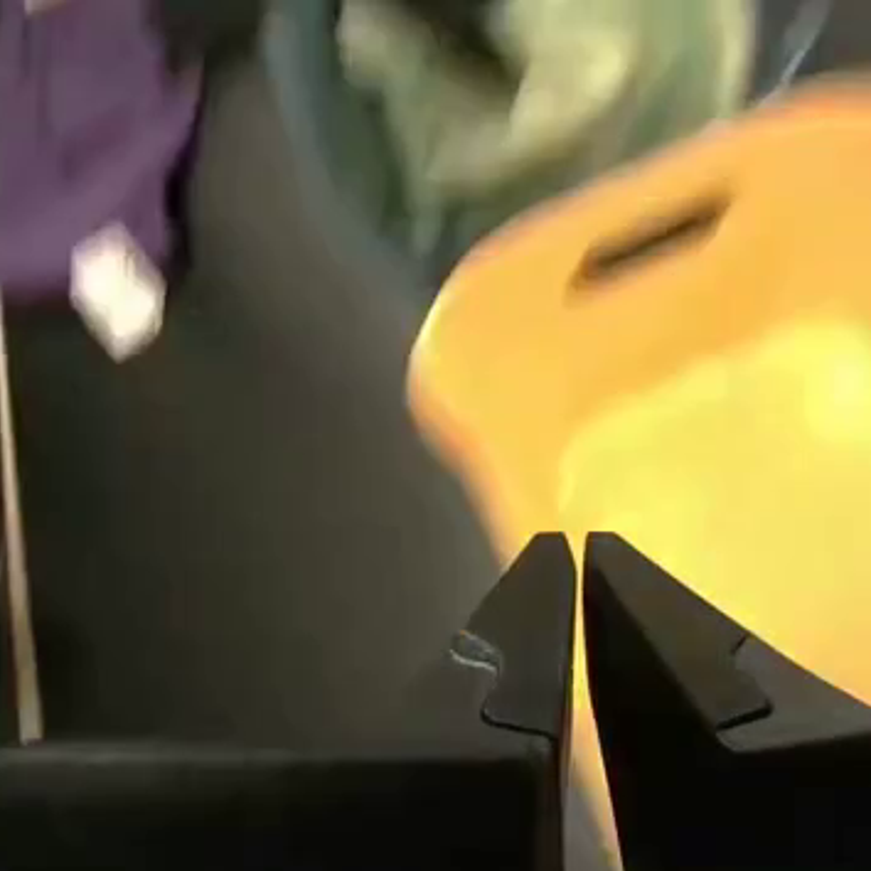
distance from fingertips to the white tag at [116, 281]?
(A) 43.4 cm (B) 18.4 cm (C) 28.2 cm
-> (A) 43.4 cm
